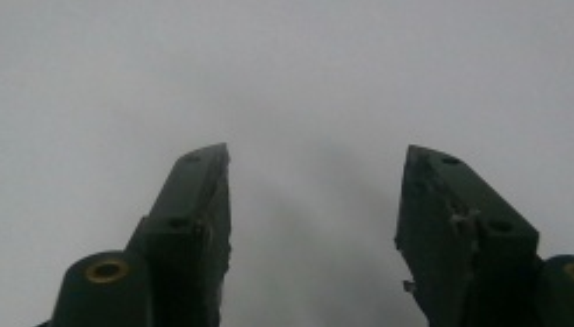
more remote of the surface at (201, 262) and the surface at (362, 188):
The surface at (362, 188).
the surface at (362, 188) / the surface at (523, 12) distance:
10.2cm.
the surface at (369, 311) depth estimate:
14.9cm.
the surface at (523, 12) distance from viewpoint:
20.3cm.
